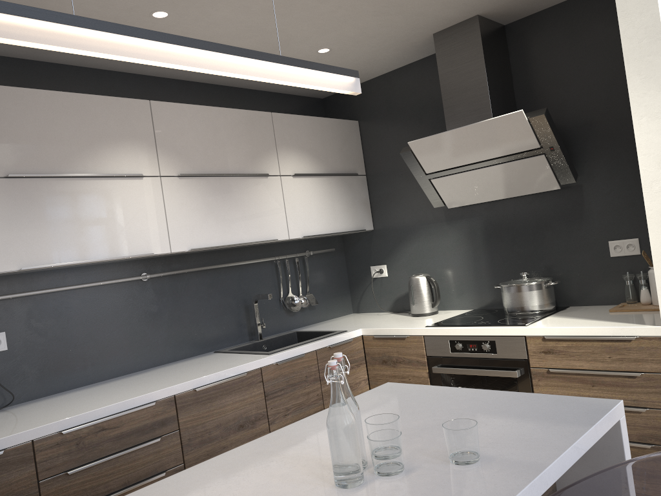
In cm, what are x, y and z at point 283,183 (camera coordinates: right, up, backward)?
(-29, 40, -354)

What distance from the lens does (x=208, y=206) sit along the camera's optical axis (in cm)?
313

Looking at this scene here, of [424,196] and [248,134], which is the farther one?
[424,196]

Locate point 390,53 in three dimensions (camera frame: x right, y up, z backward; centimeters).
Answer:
(37, 120, -352)

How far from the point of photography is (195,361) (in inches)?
124

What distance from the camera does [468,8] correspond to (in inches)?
118

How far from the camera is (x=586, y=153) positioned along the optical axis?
10.1 feet

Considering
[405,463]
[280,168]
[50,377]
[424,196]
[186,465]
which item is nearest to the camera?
[405,463]

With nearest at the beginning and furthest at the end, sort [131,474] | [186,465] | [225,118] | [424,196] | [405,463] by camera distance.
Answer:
[405,463] → [131,474] → [186,465] → [225,118] → [424,196]

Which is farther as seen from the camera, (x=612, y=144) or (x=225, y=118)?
(x=225, y=118)

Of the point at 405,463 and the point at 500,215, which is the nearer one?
the point at 405,463

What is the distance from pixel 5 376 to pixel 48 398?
215 mm

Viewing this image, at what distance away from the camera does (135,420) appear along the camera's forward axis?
95.4 inches

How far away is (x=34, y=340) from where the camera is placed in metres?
2.73

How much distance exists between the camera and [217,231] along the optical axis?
10.4 ft

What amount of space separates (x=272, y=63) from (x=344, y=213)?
8.70 ft

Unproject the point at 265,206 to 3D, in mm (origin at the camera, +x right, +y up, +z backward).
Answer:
(-388, 245, -3424)

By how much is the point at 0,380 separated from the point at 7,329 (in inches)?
9.1

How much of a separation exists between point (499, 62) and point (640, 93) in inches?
40.4

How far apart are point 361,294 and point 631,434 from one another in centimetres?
214

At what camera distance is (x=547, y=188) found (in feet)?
10.3

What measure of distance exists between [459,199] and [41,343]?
2426 millimetres

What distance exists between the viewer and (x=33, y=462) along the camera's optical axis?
6.98 ft
